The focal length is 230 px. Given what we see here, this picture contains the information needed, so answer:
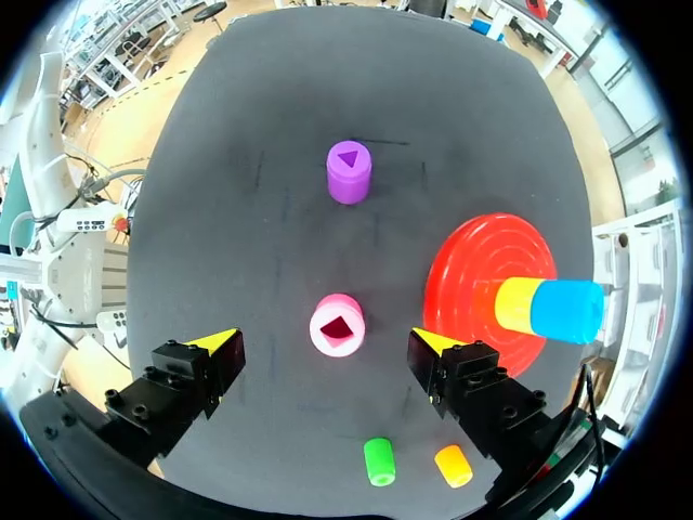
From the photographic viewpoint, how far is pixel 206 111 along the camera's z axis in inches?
8.88

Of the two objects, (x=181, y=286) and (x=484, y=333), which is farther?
(x=181, y=286)

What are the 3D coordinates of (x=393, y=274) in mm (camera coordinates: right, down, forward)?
(51, 18, 193)

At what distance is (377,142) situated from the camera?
205 millimetres

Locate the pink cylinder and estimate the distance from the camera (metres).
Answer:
[336,325], 0.137 metres

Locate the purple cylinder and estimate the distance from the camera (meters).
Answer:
(350,171), 0.148 meters

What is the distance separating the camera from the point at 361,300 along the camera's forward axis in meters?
0.193

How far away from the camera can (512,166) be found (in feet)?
0.631

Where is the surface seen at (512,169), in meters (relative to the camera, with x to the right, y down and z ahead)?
(0.206, -0.097, 0.192)

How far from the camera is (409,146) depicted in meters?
0.202

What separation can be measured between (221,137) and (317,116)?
114 mm

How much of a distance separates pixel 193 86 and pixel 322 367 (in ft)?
1.394

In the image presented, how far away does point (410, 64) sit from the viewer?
8.36 inches

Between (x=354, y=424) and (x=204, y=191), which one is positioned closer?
(x=354, y=424)

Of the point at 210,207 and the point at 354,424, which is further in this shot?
the point at 210,207

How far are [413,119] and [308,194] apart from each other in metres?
0.140

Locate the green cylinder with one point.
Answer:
(380, 462)

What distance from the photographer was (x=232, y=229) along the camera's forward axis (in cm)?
20.8

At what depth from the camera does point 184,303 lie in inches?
8.12

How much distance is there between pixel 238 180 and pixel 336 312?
166 mm
